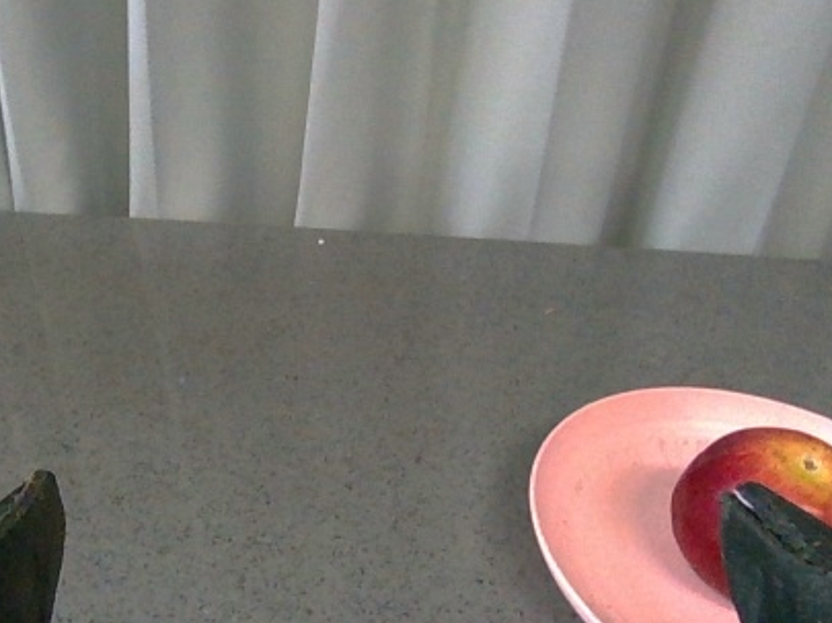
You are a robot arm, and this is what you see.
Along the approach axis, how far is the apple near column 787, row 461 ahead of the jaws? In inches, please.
8.0 inches more.
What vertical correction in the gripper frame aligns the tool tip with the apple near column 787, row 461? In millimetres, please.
The gripper's vertical error to the apple near column 787, row 461, expressed in its own frame, is 158 millimetres down.
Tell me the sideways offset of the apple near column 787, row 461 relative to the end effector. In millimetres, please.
Maybe 202 millimetres to the right.
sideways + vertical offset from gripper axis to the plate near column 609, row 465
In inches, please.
It's 6.3 inches to the right and 8.8 inches down in the gripper's frame.
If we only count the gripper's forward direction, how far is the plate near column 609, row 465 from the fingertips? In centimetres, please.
Close to 28.2 centimetres.
